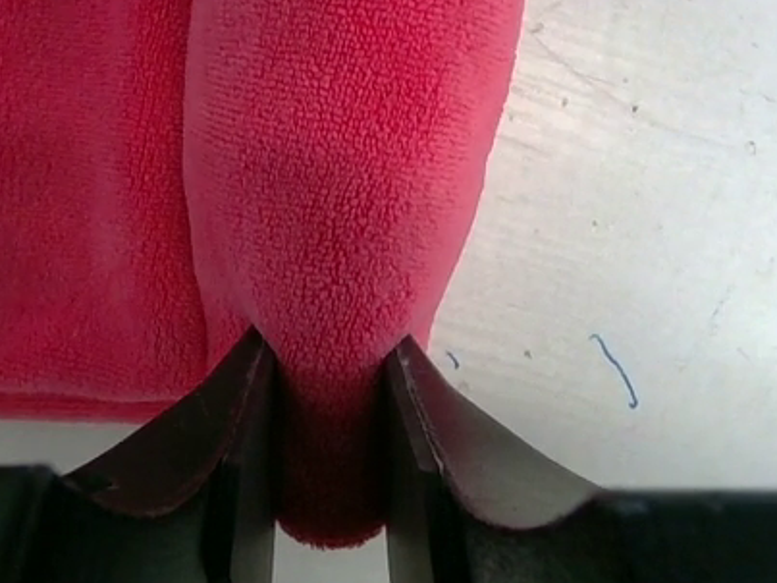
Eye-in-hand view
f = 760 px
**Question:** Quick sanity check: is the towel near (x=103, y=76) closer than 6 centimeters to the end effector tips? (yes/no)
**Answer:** No.

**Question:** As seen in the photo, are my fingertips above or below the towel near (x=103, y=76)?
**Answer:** Below.

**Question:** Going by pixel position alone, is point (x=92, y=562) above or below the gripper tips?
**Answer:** Below.

